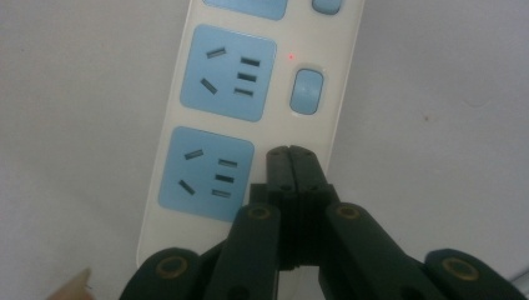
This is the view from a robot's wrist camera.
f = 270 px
From where this photo was taken, how far away is the small blue switch @ column 303, row 101? Roughly is fine.
Close to 11 cm.
Can you estimate how long the small blue switch @ column 303, row 101 is? Roughly is fine.
close to 2 cm
What's the actual width across the small blue switch @ column 303, row 101? Roughly is fine.
Probably around 1 cm.
How far off is the white power strip from whoever took this picture? Roughly is fine.
It's 11 cm away.
